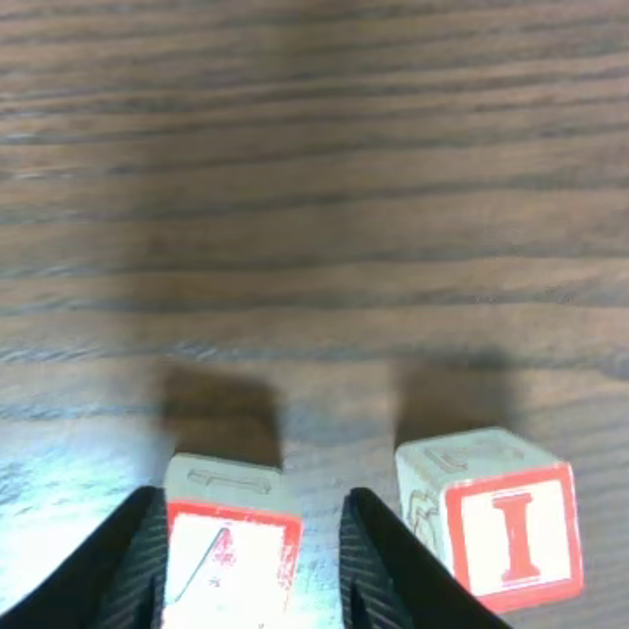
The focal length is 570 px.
- left/right shift for the block @ (486, 488) (metres; positive means right): 0.051
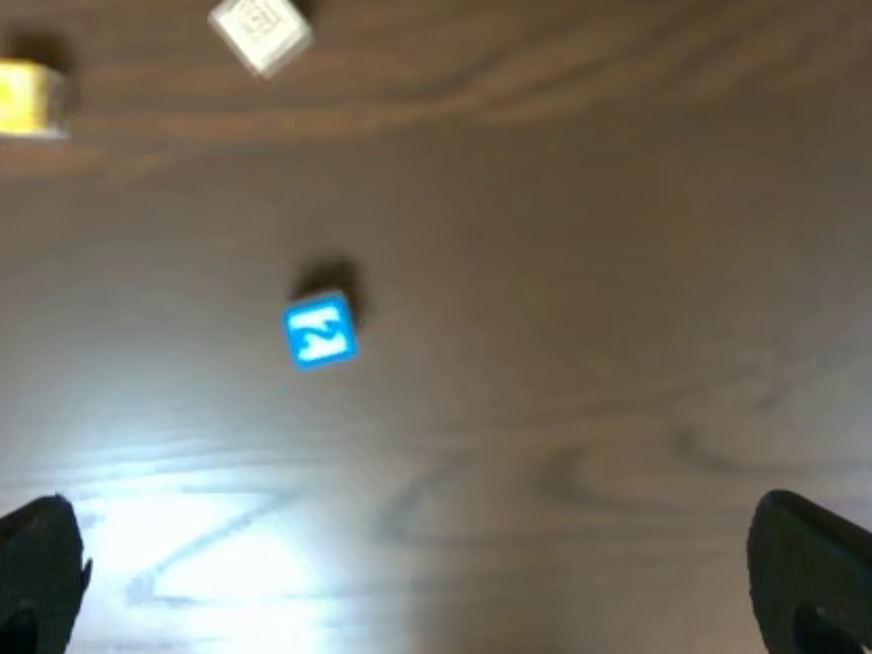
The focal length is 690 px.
- left/right shift for the block @ (257, 20) (metres; use signs: + is right): -0.068
